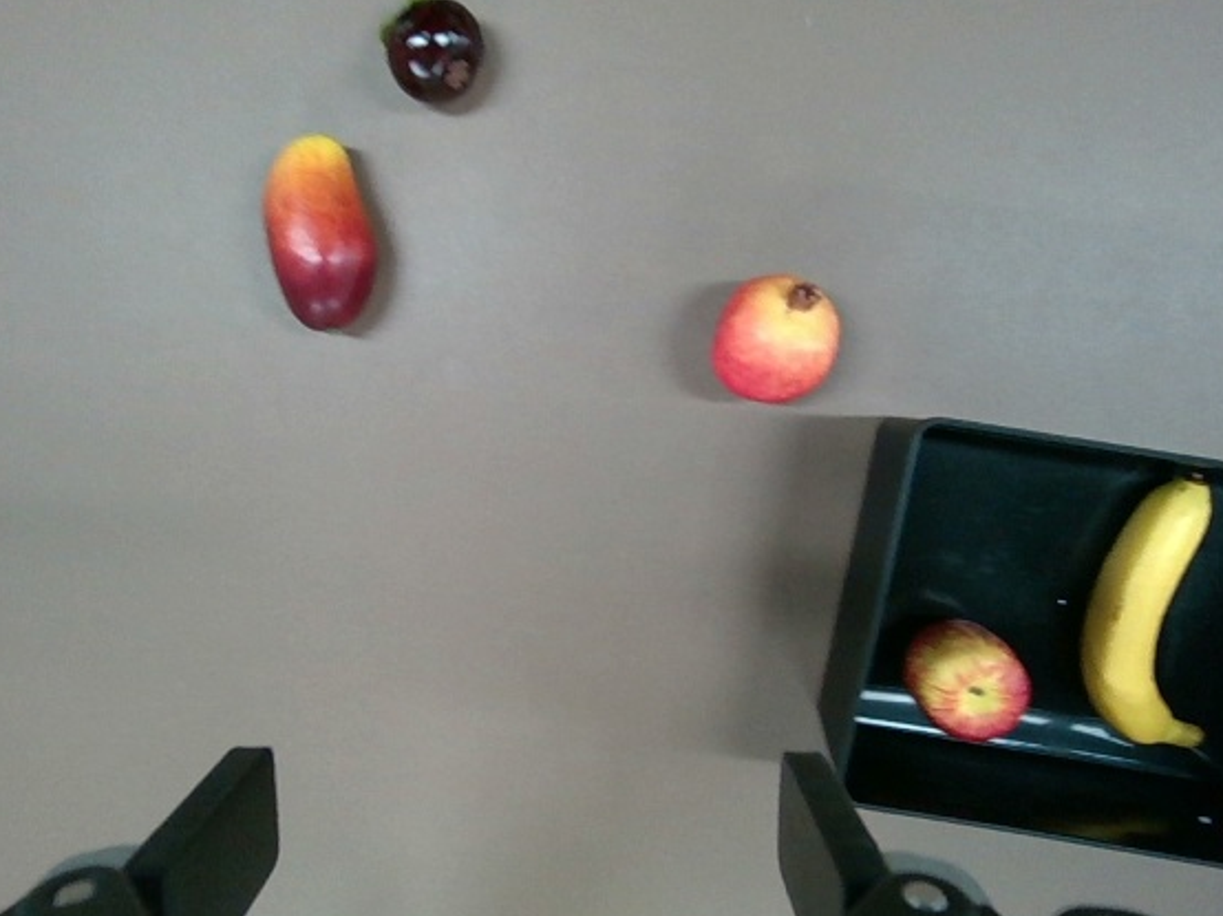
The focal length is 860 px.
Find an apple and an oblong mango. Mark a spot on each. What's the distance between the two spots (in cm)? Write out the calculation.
Apple: at (963, 674), depth ≈ 54.1 cm
Oblong mango: at (316, 215), depth ≈ 52.4 cm
Difference in the image plane ≈ 49.6 cm
Depth difference = 54.1 - 52.4 = 1.7 cm
Total distance = √(difference in the image plane² + depth difference²) = √(49.6² + 1.7²) = 49.6 cm
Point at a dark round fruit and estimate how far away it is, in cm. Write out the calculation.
Pixel: (433, 43)
Opposite edges: (399, 13), (469, 84)
Apparent size = √((469 - 399)² + (84 - 13)²) = 100 px
Actual size ≈ 5.6 cm
Depth = focal length · actual size / apparent size = 860 · 5.6 / 100 = 48.2 cm
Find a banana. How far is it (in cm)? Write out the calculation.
Pixel: (1151, 557)
Opposite edges: (1140, 743), (1150, 493)
Apparent size = √((1150 - 1140)² + (743 - 493)²) = 250 px
Actual size ≈ 17.1 cm
Depth = focal length · actual size / apparent size = 860 · 17.1 / 250 = 58.8 cm
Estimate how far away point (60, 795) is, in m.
0.665
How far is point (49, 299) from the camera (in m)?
0.599
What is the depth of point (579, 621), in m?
0.616
